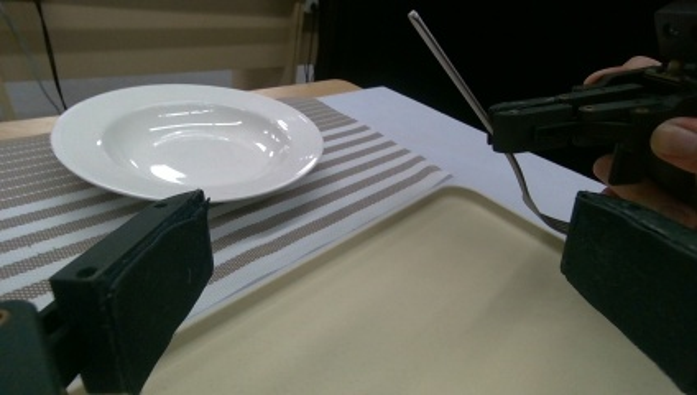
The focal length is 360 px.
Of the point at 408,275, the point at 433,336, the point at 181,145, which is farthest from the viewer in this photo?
the point at 181,145

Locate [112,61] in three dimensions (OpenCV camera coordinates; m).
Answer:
(-0.875, -0.504, 1.311)

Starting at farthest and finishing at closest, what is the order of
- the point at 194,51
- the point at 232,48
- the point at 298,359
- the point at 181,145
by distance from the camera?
the point at 232,48 > the point at 194,51 > the point at 181,145 > the point at 298,359

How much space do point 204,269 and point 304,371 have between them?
0.124 metres

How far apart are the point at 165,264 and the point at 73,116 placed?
11.68 inches

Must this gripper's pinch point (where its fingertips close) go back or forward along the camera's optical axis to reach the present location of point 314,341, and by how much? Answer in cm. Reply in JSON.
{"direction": "forward", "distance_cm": 8.9}

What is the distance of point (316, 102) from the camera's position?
0.516 meters

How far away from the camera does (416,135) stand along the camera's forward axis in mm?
485

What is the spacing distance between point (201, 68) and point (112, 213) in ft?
5.032

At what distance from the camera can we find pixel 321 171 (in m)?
0.359

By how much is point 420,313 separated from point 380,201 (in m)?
0.126

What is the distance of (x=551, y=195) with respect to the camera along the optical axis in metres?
0.415

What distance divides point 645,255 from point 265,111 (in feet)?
1.185

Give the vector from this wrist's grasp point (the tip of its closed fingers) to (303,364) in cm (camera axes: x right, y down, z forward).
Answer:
(-3.4, 8.6, 7.7)

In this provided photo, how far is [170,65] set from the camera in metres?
1.479

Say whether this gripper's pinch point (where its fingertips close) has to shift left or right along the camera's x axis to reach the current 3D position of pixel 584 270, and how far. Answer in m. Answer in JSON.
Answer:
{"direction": "right", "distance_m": 0.047}

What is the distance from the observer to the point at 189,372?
0.571 feet

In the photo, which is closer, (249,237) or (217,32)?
(249,237)

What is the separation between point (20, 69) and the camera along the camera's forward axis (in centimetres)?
113.9

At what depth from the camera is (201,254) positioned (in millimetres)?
85

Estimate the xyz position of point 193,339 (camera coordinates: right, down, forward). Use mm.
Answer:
(-81, 74, 185)

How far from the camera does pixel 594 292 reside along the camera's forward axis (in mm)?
84

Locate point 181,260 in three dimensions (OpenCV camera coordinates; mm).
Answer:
(-36, 14, 77)

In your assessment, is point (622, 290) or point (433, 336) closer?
point (622, 290)

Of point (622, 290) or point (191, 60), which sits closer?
point (622, 290)

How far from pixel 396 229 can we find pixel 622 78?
18.1 cm

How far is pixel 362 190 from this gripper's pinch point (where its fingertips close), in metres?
0.235
